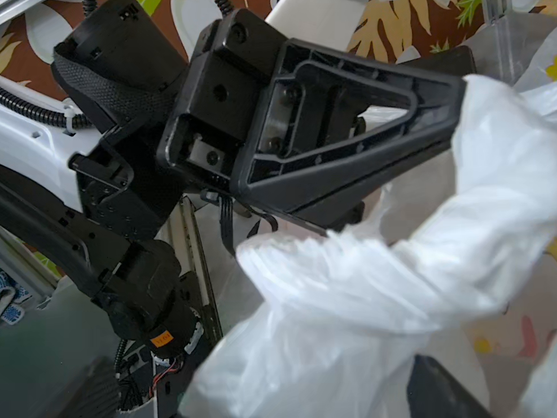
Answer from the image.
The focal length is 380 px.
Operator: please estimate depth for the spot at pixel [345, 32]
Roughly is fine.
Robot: 0.19 meters
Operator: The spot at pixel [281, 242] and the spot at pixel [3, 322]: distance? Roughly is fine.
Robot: 0.80 meters
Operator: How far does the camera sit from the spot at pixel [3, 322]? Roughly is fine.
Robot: 0.70 meters
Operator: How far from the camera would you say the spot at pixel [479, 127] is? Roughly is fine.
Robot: 0.10 meters
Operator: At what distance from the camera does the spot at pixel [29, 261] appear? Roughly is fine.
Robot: 0.65 meters
